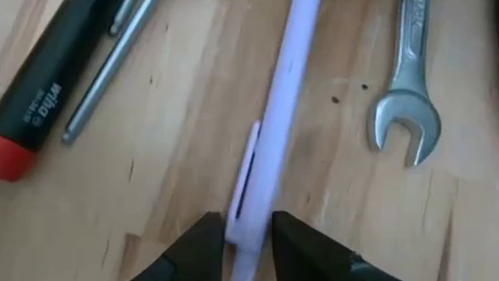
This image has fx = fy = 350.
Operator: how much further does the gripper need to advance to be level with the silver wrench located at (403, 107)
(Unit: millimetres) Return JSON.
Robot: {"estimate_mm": 24}
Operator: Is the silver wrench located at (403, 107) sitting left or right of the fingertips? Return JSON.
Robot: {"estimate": "right"}
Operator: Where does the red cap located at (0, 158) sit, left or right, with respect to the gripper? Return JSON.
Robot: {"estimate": "left"}
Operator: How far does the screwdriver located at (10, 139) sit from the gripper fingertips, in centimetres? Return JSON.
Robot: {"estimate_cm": 6.9}
